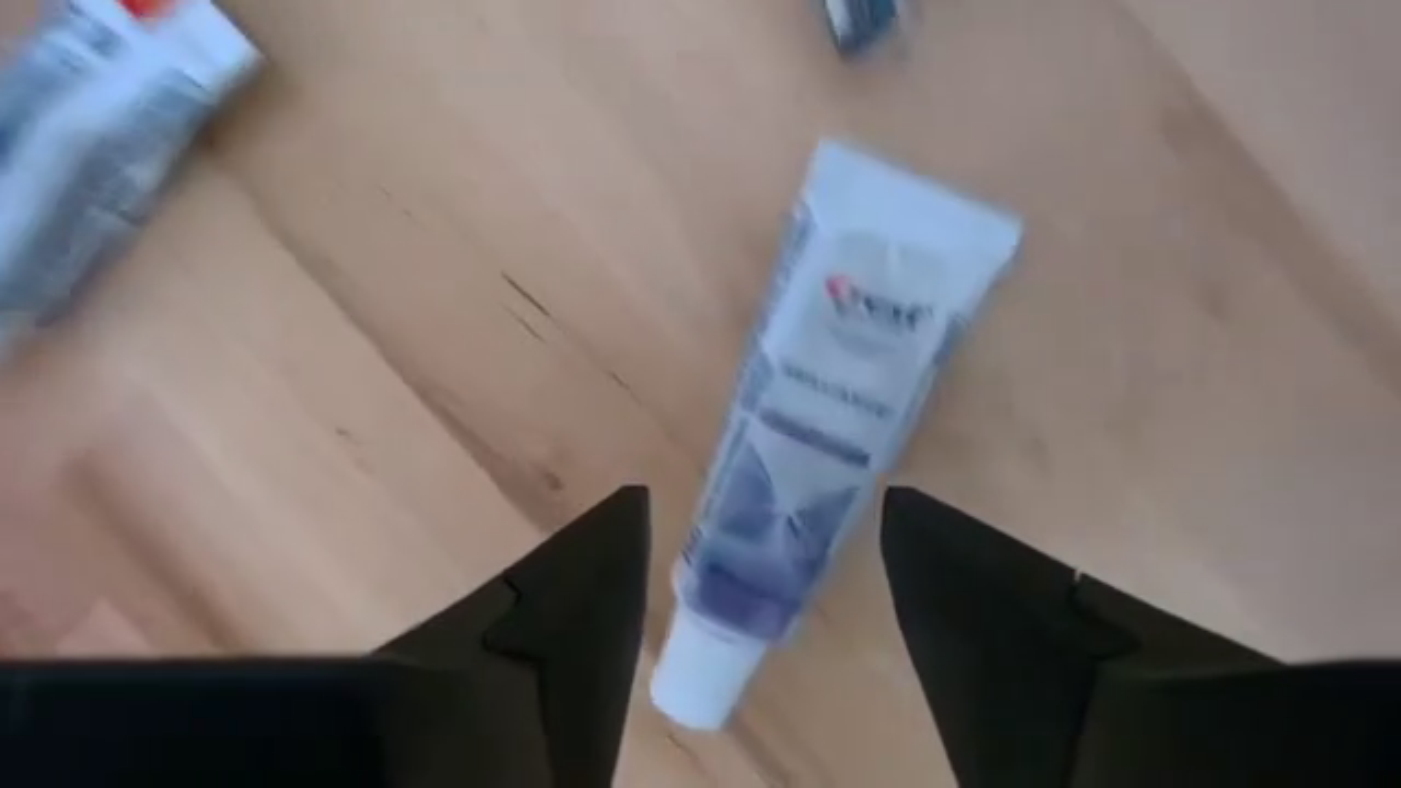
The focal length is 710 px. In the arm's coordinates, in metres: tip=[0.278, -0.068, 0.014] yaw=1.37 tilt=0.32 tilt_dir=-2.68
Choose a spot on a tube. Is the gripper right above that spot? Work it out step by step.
Tube: at (119, 79)
Going straight down, the gripper lands at: (779, 507)
Gap right in the image ≈ -0.121 m
Gap up in the image ≈ 0.077 m
Image right, in the arm's axes = (cos(yaw), sin(yaw)) = (cos(1.37), sin(1.37)) = (0.199, 0.980)
Image up, in the arm's axes = (-sin(yaw), cos(yaw)) = (-0.980, 0.199)
Move = gap right · image right + gap up · image up = -0.121 · (0.199, 0.980) + 0.077 · (-0.980, 0.199) = (-0.100, -0.103) m
Target = tip + move = (0.278, -0.068) + (-0.100, -0.103) = (0.178, -0.171) m
Distance to move = √((-0.100)² + (-0.103)²) = 0.144 m
Lined up (within 0.02 m)? 0.144 ≥ 0.02, so no
